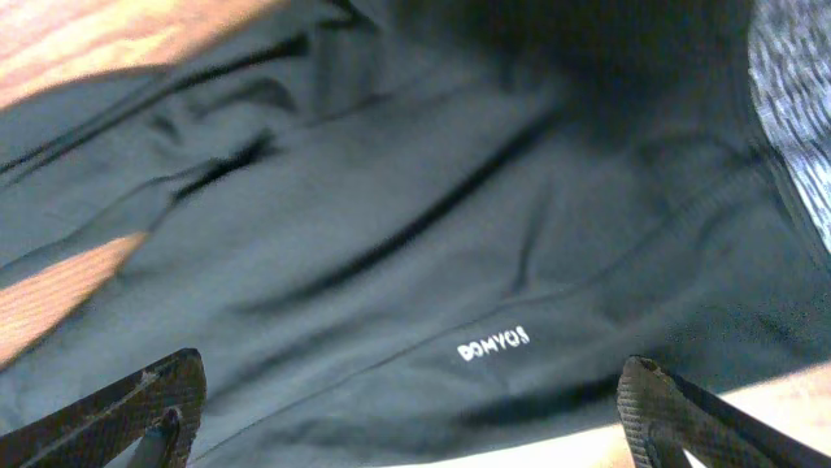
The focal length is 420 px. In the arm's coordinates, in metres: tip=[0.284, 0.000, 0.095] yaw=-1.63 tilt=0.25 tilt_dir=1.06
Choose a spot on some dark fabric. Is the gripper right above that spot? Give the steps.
Dark fabric: at (434, 182)
Spot straight below the gripper: (466, 235)
Gap right in the picture ≈ -0.015 m
Gap up in the picture ≈ 0.024 m
Picture right, in the arm's axes = (cos(yaw), sin(yaw)) = (cos(-1.63), sin(-1.63)) = (-0.059, -0.998)
Picture up, in the arm's axes = (-sin(yaw), cos(yaw)) = (0.998, -0.059)
Move = gap right * picture right + gap up * picture up = -0.015 * (-0.059, -0.998) + 0.024 * (0.998, -0.059) = (0.025, 0.014) m
New position = tip + move = (0.284, 0.000) + (0.025, 0.014) = (0.309, 0.014) m
Length of the move = sqrt(0.025^2 + 0.014^2) = 0.029 m
Lined up (within 0.02 m)? 0.029 >= 0.02, so no
